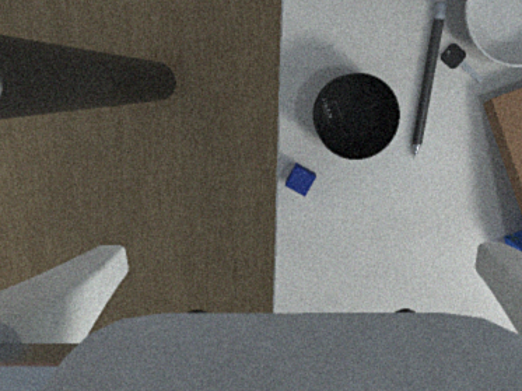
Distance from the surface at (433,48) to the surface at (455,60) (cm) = 2.8
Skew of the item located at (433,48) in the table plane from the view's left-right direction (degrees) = 85
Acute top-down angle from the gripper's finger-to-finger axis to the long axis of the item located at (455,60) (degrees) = 39
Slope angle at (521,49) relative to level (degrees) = 41
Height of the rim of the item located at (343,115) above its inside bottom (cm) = 4.2
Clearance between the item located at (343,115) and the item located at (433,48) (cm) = 2.6
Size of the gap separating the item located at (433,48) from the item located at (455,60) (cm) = 0.5
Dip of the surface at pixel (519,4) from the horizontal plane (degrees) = 0
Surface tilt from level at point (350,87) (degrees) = 0
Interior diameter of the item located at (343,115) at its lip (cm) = 7.6
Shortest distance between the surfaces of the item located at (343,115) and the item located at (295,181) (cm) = 3.1
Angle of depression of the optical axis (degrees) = 75
